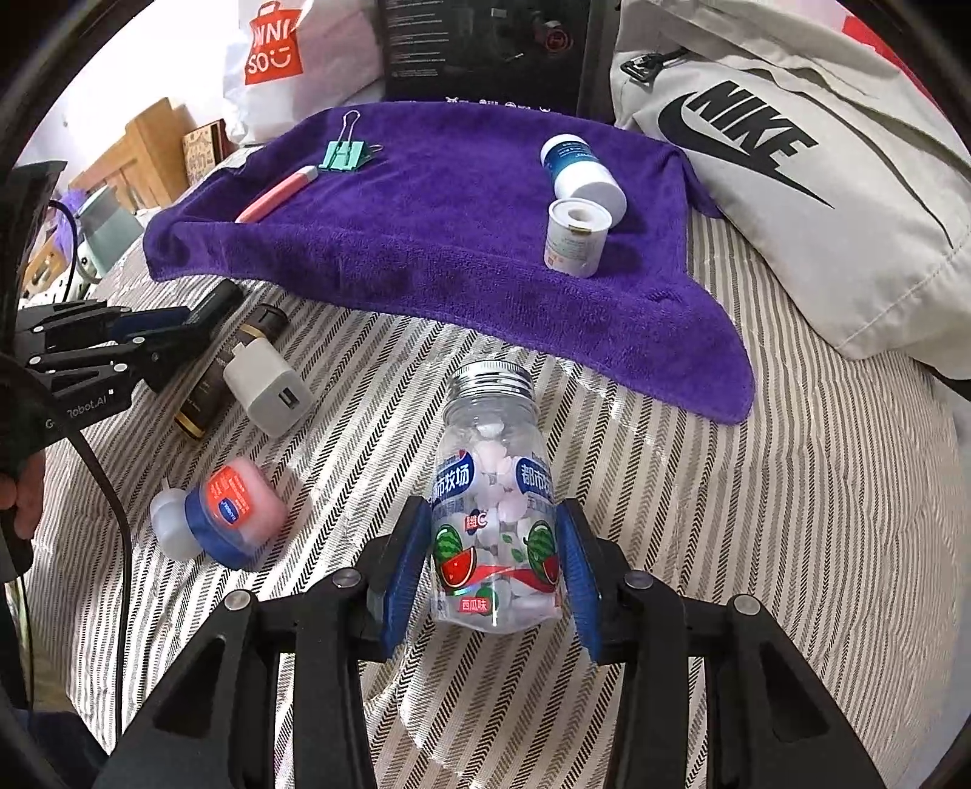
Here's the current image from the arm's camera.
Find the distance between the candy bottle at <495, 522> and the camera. around 0.088 m
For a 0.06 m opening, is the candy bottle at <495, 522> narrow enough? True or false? true
